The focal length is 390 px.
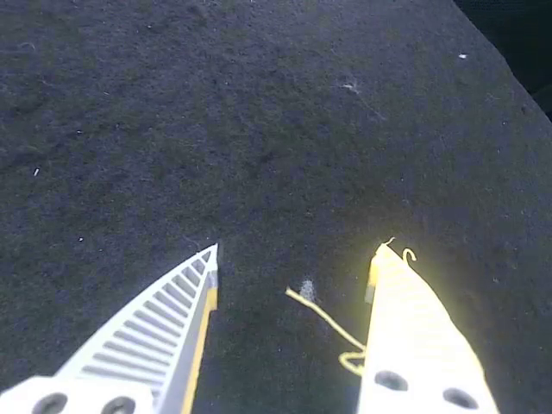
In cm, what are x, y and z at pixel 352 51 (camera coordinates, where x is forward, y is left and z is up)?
(29.0, -6.4, 11.0)

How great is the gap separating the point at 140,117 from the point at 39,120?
45mm

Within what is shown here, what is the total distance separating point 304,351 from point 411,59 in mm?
245

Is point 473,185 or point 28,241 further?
point 473,185

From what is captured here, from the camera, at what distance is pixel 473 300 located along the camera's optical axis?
0.24 meters

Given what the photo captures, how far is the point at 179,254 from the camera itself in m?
0.18

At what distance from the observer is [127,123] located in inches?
7.76

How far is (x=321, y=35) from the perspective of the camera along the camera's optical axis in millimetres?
283

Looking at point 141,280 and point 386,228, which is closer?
point 141,280

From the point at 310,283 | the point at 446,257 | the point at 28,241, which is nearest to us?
the point at 28,241

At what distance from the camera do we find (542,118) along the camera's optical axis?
366mm

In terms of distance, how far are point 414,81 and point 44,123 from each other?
0.26 meters

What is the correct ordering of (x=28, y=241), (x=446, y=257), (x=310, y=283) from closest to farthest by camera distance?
(x=28, y=241), (x=310, y=283), (x=446, y=257)

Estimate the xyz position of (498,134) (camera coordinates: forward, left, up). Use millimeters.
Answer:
(324, -192, 54)

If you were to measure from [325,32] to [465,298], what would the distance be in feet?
0.67

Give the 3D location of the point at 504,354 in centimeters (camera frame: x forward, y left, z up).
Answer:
(23.6, -14.3, -9.2)

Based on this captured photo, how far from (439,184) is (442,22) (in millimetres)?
180

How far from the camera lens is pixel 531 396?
23.4 cm

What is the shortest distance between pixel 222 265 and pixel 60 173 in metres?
0.08

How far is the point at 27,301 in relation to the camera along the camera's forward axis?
0.496ft

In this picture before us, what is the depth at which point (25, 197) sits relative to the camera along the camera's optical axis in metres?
0.17

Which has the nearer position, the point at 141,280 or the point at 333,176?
the point at 141,280

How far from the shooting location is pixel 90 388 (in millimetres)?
72
